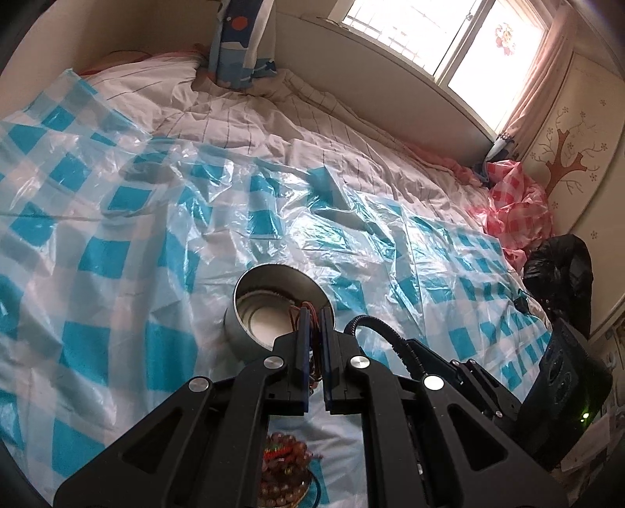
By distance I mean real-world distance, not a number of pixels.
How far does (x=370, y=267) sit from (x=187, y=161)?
14.05 inches

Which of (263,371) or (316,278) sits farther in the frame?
(316,278)

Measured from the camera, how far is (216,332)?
20.8cm

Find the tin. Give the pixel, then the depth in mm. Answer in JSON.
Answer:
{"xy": [234, 328], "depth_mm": 191}

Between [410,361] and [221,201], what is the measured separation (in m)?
0.33

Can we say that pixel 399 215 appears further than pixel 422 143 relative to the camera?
No

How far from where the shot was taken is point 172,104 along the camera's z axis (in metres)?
0.43

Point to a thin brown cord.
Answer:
(313, 314)

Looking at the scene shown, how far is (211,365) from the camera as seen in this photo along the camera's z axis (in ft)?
0.60

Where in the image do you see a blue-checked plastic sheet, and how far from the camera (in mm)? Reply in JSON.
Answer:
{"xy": [117, 274], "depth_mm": 189}

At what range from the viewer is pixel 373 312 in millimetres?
309

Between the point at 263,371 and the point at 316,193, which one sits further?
the point at 316,193

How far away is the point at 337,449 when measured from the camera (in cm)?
16.7

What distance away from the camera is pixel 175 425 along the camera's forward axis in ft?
0.15

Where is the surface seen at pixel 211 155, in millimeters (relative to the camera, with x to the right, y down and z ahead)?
(-188, -187, 402)

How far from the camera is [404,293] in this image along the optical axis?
0.35 m

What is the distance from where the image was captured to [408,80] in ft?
2.71

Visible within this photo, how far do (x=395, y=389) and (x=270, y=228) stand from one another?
30.2 centimetres

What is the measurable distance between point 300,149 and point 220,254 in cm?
38.1

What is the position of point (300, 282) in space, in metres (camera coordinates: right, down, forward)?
(-0.011, 0.029, 0.252)

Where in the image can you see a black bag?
(559,270)
